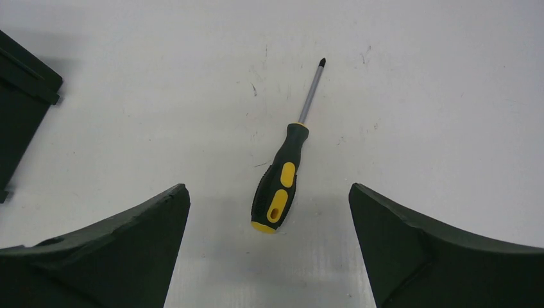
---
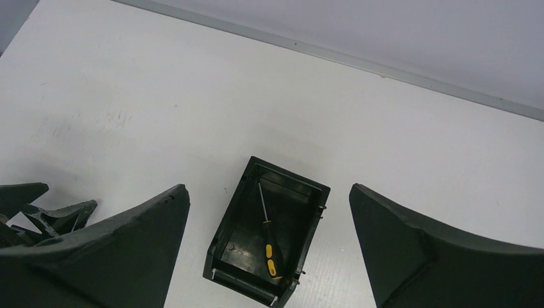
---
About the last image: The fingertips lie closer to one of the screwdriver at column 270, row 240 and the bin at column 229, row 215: the bin.
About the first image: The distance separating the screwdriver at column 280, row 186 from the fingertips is 3.7 centimeters.
